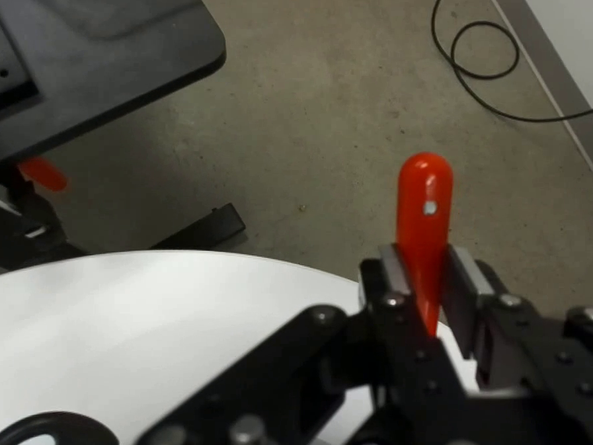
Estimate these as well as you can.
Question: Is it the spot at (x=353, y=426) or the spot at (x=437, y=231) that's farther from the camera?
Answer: the spot at (x=353, y=426)

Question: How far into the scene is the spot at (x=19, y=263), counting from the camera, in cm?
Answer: 41.0 cm

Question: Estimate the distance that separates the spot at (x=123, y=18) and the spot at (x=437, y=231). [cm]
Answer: 32.8 cm

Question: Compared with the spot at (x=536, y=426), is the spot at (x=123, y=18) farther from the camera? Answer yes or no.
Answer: yes

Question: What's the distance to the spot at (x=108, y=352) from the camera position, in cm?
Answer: 40.5 cm

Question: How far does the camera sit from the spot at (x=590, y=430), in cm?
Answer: 7.3 cm

